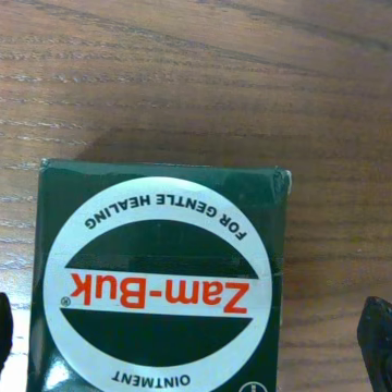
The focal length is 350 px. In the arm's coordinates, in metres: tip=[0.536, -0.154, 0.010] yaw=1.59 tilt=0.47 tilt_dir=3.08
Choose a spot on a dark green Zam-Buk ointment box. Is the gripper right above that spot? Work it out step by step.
Dark green Zam-Buk ointment box: at (160, 256)
Where the gripper would land: (183, 324)
Offset right in the picture ≈ -0.007 m
Offset up in the picture ≈ 0.019 m
Picture right, in the arm's axes = (cos(yaw), sin(yaw)) = (cos(1.59), sin(1.59)) = (-0.019, 1.000)
Picture up, in the arm's axes = (-sin(yaw), cos(yaw)) = (-1.000, -0.019)
Move = offset right × picture right + offset up × picture up = -0.007 × (-0.019, 1.000) + 0.019 × (-1.000, -0.019) = (-0.019, -0.007) m
Target = tip + move = (0.536, -0.154) + (-0.019, -0.007) = (0.517, -0.161) m
Distance to move = √((-0.019)² + (-0.007)²) = 0.02025 m
Lined up (within 0.02 m)? 0.02025 ≥ 0.02, so no
